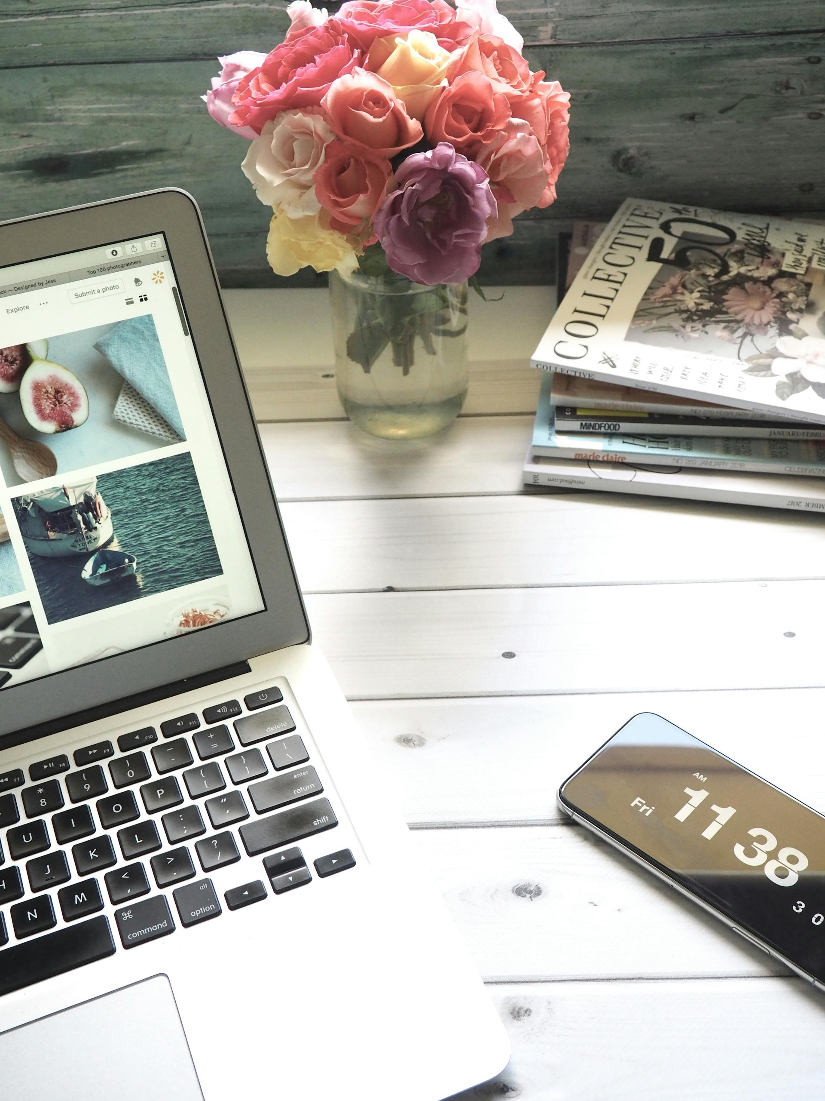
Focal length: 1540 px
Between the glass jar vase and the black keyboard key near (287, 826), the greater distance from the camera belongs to the glass jar vase.
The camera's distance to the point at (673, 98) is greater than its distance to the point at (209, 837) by 36 centimeters.
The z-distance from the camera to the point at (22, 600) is 69 centimeters.
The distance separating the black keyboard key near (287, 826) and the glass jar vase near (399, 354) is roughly 33 centimeters.
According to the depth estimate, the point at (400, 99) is 77 centimeters from the camera.
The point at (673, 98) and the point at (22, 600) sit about 57 centimeters from each other.
